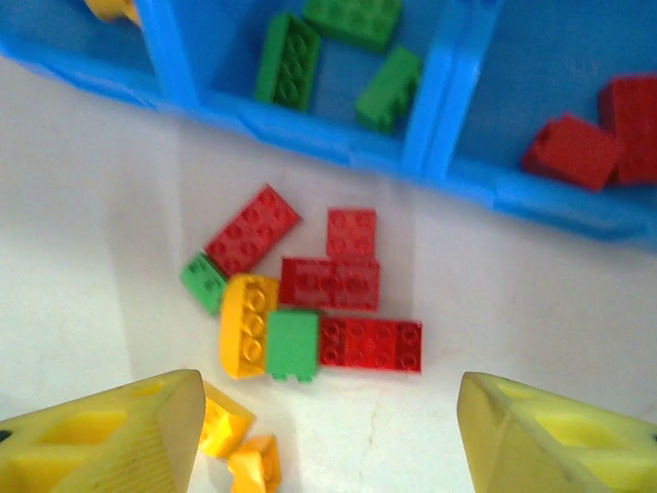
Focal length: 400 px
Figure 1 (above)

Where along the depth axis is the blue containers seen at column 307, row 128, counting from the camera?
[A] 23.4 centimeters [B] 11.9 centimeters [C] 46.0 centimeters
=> [A] 23.4 centimeters
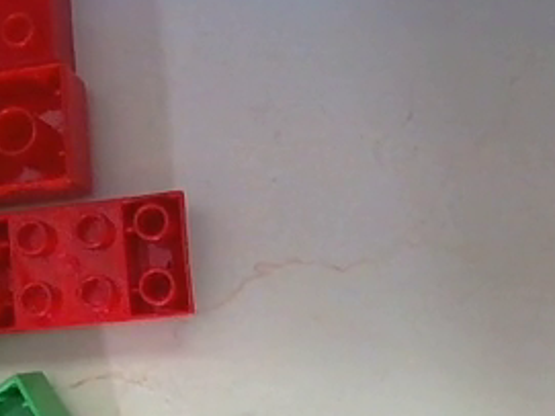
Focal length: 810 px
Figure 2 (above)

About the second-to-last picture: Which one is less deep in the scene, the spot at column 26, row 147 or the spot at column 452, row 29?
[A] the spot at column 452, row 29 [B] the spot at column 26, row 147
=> [A] the spot at column 452, row 29
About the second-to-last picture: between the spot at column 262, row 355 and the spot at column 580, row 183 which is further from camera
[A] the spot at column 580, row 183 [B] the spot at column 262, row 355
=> [B] the spot at column 262, row 355
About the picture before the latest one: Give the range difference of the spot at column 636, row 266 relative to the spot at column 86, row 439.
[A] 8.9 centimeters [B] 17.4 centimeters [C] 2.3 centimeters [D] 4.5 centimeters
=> [B] 17.4 centimeters
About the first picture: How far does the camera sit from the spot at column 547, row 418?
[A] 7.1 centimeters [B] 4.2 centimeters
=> [A] 7.1 centimeters
